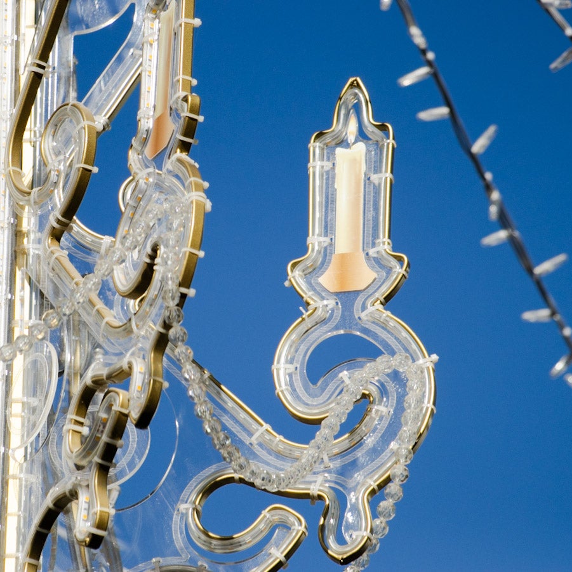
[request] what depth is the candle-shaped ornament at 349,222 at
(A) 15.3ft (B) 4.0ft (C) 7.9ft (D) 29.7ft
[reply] (C)
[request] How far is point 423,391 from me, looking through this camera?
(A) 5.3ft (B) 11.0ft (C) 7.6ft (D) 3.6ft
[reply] (C)
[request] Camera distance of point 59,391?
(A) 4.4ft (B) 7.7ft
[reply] (B)
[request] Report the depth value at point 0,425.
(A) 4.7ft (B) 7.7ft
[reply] (B)
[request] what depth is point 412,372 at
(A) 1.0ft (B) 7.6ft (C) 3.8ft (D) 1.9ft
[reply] (B)
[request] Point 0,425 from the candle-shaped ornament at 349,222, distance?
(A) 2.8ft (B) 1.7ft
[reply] (B)
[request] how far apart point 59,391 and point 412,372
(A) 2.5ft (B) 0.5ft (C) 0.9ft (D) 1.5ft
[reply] (D)
